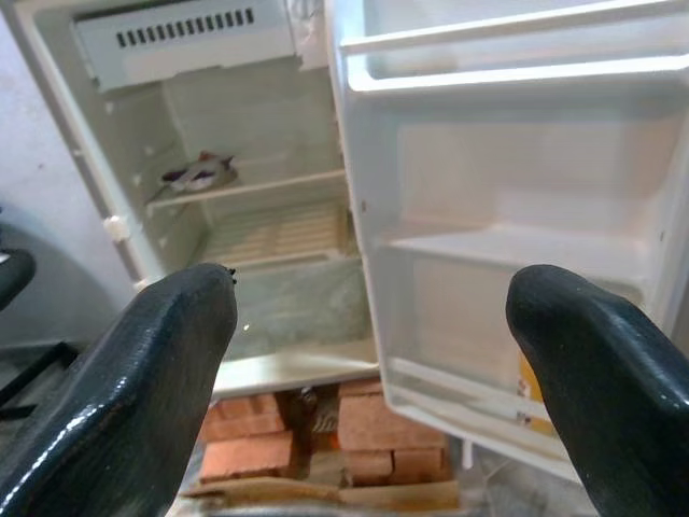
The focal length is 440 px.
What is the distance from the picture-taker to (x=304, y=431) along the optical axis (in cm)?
105.8

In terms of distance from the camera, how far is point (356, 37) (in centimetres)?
50.1

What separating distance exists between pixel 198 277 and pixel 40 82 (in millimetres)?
709

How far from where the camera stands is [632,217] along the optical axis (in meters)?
0.460

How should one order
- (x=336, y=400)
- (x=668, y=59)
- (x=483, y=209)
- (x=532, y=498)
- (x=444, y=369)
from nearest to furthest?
(x=668, y=59), (x=483, y=209), (x=444, y=369), (x=532, y=498), (x=336, y=400)

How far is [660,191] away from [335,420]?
868 millimetres

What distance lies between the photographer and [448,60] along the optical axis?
461 mm

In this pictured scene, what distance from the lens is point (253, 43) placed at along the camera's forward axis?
0.682m

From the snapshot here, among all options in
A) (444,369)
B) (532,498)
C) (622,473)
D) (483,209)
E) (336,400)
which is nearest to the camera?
(622,473)

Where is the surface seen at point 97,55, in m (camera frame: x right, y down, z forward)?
(-0.391, -0.317, 0.684)

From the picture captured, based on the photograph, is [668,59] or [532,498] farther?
[532,498]

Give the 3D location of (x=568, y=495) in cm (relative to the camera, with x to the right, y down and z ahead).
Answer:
(43.9, 47.1, 86.4)

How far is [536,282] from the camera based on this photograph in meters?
0.092

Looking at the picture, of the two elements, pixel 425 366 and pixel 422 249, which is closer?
pixel 422 249

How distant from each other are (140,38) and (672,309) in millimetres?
796

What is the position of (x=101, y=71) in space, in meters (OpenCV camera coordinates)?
(-0.391, -0.297, 0.696)

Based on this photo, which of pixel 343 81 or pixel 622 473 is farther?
pixel 343 81

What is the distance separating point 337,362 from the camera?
938 mm

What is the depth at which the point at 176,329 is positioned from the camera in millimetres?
69

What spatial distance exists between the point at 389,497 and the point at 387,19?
851 millimetres

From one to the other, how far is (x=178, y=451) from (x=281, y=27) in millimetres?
714

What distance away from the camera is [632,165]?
43.5 cm

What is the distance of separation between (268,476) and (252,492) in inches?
1.82
